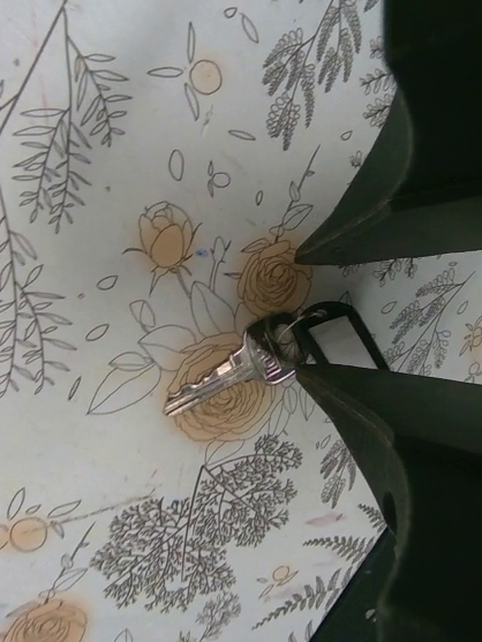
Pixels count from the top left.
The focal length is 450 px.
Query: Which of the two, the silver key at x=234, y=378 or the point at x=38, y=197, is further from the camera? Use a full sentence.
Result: When the silver key at x=234, y=378 and the point at x=38, y=197 are compared by camera distance, the farther is the silver key at x=234, y=378.
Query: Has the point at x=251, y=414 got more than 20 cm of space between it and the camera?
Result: no
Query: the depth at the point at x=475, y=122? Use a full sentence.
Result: From the viewpoint of this photo, the point at x=475, y=122 is 4.4 cm away.
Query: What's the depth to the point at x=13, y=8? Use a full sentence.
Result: The distance from the camera to the point at x=13, y=8 is 10.7 cm.
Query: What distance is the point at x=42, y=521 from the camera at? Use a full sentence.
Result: The point at x=42, y=521 lies at roughly 14.8 cm from the camera.
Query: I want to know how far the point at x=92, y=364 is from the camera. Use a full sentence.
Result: Along the camera's viewing axis, the point at x=92, y=364 is 13.9 cm out.
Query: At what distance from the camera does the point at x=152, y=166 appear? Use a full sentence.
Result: From where the picture was taken, the point at x=152, y=166 is about 12.8 cm away.
